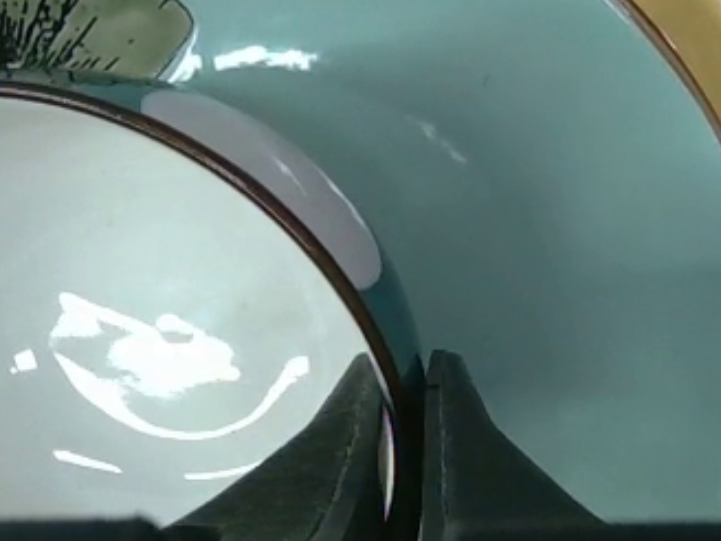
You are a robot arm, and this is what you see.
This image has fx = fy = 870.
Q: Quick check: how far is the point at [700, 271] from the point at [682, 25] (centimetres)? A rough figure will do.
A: roughly 5 centimeters
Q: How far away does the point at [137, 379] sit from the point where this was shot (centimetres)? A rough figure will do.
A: roughly 17 centimeters
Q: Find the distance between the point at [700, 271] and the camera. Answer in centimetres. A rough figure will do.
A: roughly 16 centimeters
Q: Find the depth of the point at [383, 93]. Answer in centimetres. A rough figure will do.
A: roughly 17 centimeters
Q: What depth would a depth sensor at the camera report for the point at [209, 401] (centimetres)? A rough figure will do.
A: roughly 17 centimeters
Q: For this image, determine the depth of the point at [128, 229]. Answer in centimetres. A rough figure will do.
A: roughly 16 centimeters
